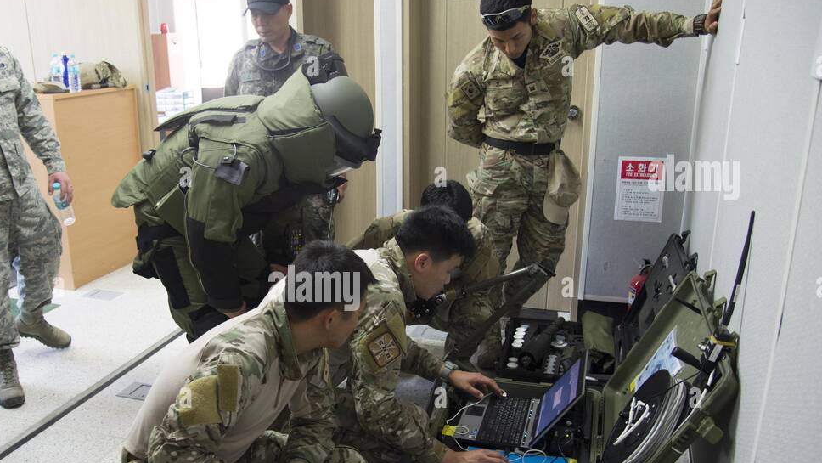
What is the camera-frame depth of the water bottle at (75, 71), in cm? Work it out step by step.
Edge pixels: (73, 54), (75, 92)
True size across the view ≈ 21.8 cm
Size in pixels = √((75 - 73)² + (92 - 54)²) = 38 px
Focal length ≈ 750 px
Distance = focal length · true size / size in pixels = 750 · 21.8 / 38 = 430.3 cm
